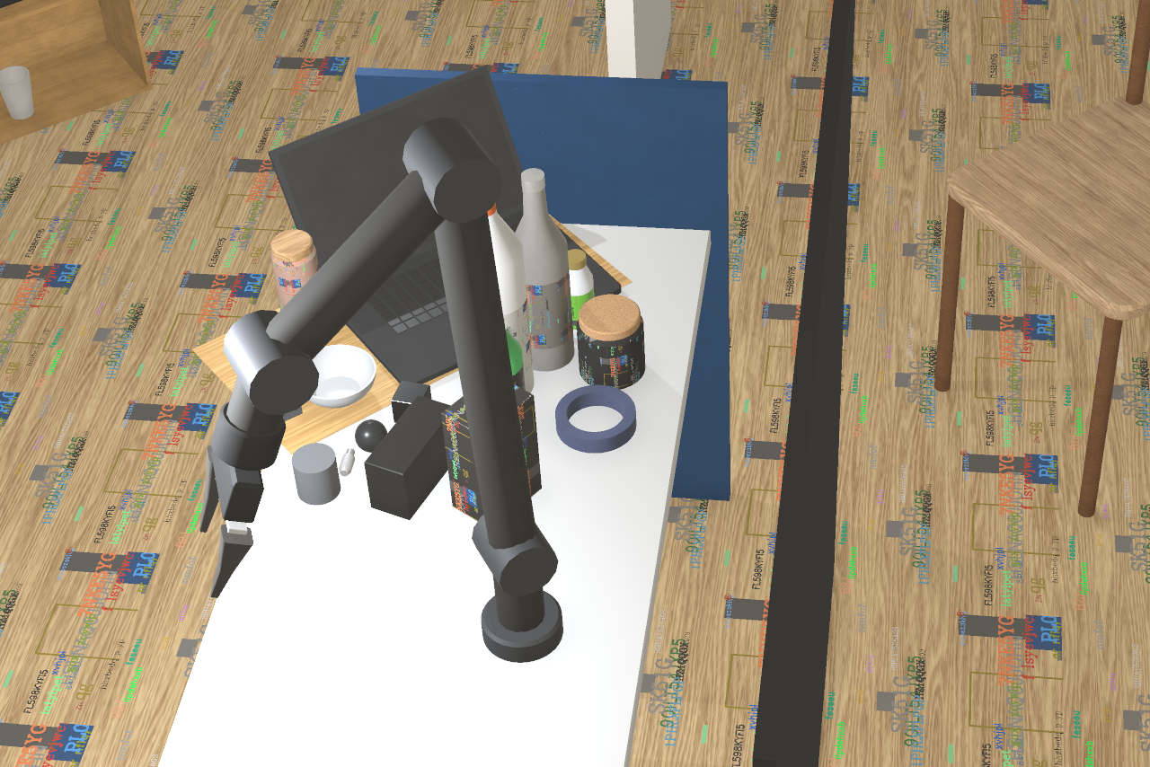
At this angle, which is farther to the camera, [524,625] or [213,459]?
[524,625]

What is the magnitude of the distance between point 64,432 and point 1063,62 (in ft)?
7.21

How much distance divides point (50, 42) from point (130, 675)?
5.994ft

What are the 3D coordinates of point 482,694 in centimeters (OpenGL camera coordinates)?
(-10.8, -36.2, -262.4)

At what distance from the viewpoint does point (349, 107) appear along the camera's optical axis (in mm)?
4746

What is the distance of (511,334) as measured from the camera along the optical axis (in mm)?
2917

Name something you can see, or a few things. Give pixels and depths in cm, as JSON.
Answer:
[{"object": "block", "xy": [408, 460], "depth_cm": 280.7}]

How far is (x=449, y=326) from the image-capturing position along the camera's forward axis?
3.10 meters

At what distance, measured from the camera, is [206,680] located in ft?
8.73

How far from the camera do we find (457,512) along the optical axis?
9.348 ft

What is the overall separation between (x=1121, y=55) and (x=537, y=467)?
2383 millimetres

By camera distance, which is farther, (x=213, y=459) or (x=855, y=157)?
(x=855, y=157)

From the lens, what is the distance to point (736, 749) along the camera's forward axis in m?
3.42

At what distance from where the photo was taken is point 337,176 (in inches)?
124.31

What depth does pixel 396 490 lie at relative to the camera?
281.5 centimetres

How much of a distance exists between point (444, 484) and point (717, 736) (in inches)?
31.18

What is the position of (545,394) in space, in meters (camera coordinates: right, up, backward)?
(-0.039, -0.015, -3.006)

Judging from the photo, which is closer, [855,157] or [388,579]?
[388,579]
